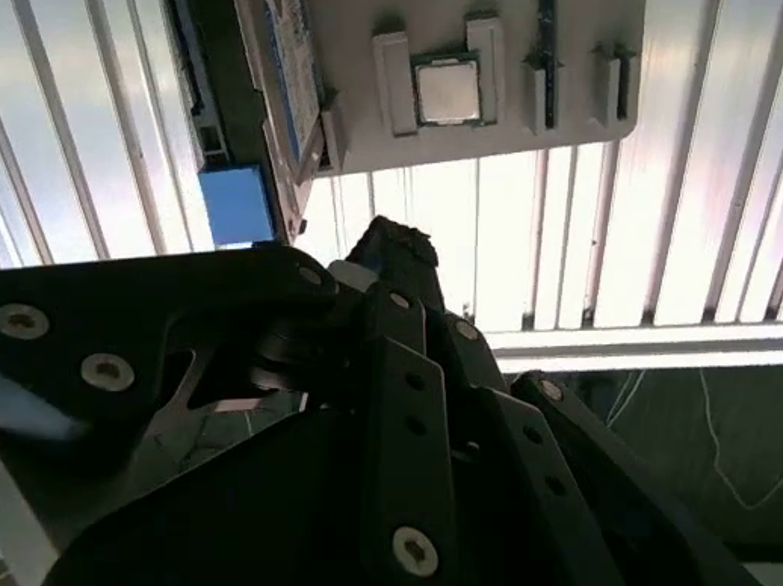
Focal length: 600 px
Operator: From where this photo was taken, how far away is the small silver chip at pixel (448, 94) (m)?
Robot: Depth: 0.315 m.
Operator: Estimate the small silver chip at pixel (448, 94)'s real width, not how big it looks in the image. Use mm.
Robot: Just about 31 mm.
